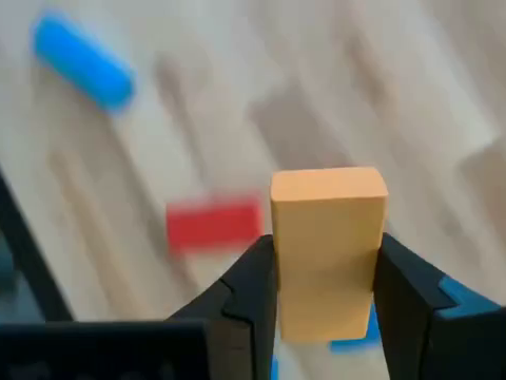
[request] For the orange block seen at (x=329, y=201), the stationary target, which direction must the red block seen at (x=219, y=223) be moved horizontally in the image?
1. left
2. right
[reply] 2
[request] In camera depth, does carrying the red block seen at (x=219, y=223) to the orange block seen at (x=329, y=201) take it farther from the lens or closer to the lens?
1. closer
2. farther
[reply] 1
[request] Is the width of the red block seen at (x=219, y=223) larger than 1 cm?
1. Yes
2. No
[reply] 1
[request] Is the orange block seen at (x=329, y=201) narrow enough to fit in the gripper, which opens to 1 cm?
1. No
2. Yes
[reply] 1
